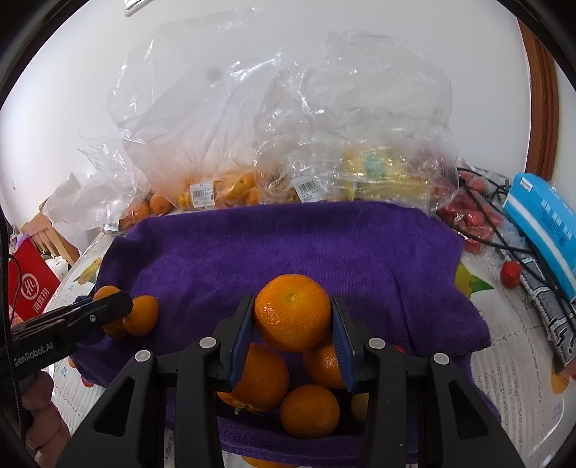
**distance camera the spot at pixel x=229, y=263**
218 millimetres

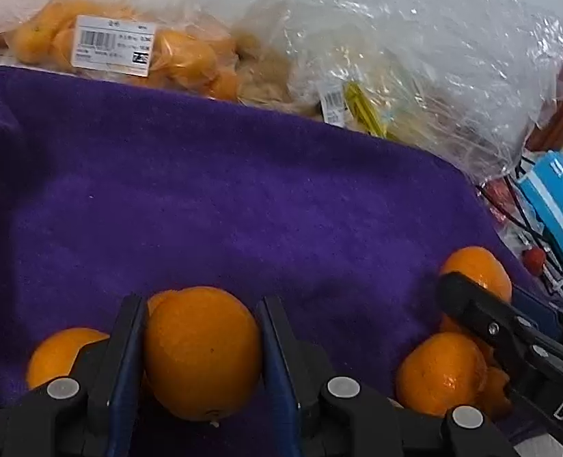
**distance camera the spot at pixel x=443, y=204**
311 millimetres

